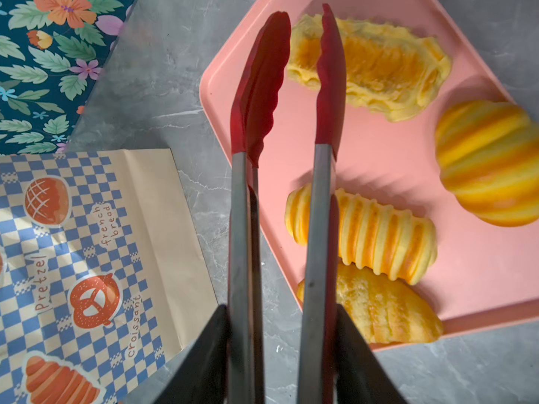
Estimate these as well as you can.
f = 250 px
To centre the glossy yellow oblong toy loaf seen at (498, 155) in the frame, would a left or right pan of the camera help? Answer: Right.
Would pushing the ridged yellow loaf seen at (392, 316) to the left, as seen from the camera, move it toward the glossy yellow oblong toy loaf seen at (498, 155)? Answer: No.
If an object at the centre and the pink tray seen at (506, 276) were listed from left to right, would the pink tray seen at (506, 276) be listed before or after the centre object? Answer: After.
